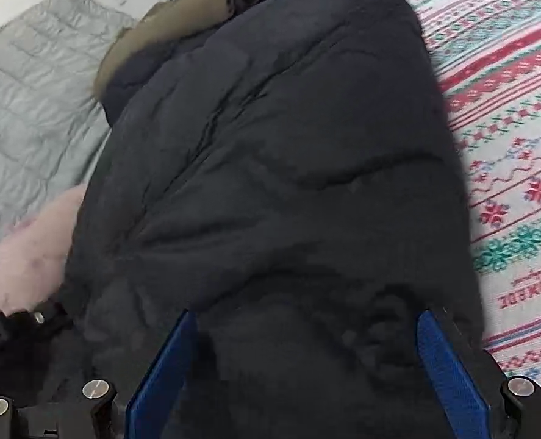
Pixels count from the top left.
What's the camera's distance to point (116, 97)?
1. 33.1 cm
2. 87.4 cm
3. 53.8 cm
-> 2
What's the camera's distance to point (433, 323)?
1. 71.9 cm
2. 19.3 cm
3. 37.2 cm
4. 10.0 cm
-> 4
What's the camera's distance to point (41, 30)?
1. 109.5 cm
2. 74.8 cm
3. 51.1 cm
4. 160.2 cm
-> 1
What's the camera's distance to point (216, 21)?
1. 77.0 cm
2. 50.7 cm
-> 1
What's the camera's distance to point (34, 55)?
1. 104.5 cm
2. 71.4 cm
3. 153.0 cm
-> 1
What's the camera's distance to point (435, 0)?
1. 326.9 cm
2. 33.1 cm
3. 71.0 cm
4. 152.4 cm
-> 2
